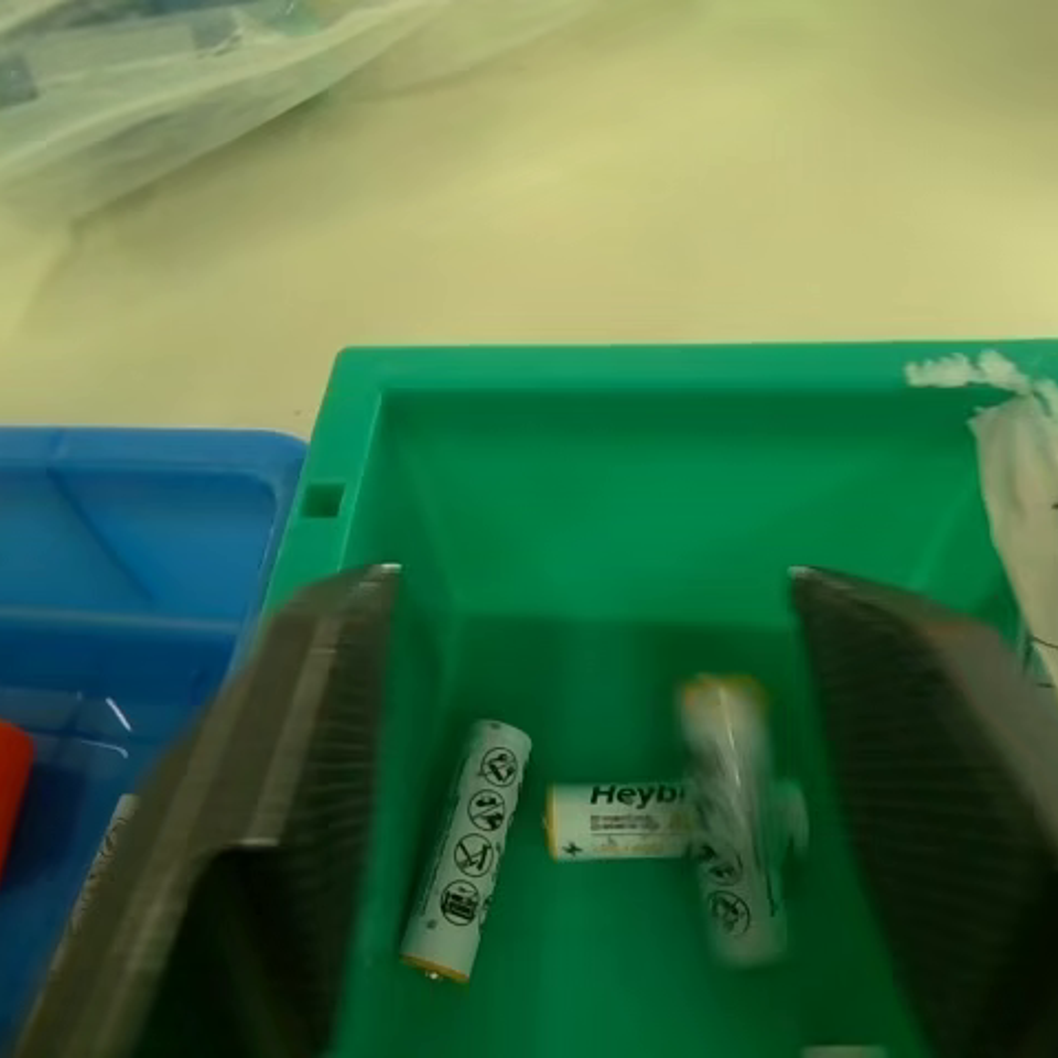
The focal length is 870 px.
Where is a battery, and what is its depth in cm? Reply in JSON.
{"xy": [452, 904], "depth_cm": 16.7}
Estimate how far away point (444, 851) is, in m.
0.17
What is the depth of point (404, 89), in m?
0.35
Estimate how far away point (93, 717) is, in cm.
21.4
